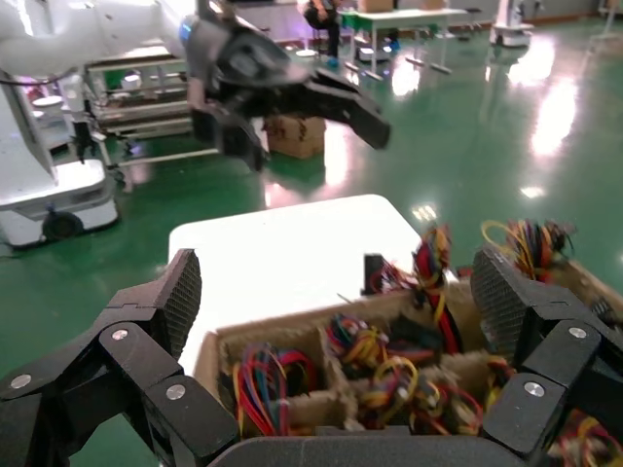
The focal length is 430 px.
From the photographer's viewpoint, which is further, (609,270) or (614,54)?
(614,54)

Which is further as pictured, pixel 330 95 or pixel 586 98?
pixel 586 98

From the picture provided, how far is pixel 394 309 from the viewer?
0.414m

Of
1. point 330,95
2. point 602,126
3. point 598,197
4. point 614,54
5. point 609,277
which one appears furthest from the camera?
point 614,54

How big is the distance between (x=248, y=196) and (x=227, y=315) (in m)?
1.848

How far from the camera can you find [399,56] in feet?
16.952

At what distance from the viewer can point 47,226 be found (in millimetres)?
2122

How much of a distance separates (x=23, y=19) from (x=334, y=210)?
2.306 ft

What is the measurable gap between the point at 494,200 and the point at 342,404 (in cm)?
229.5

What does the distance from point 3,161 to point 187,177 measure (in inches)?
41.11

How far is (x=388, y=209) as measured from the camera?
3.342ft

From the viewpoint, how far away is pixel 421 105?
3701 mm

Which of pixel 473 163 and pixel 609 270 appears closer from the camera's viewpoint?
pixel 609 270

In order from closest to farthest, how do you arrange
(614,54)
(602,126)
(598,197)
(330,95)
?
(330,95) < (598,197) < (602,126) < (614,54)

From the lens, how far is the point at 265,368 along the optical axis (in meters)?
0.329

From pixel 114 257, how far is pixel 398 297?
78.38 inches

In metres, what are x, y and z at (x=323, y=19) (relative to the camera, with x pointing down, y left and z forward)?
(-2.617, -0.145, 5.204)

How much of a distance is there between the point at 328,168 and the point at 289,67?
8.151 feet

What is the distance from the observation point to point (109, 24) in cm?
48.5

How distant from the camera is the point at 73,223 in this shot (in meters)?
2.182

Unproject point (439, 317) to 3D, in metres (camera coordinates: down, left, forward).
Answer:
(0.083, -0.125, 0.417)

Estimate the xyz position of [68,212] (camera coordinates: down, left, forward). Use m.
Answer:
(-0.107, 1.243, 2.145)

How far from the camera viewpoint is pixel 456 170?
2707mm
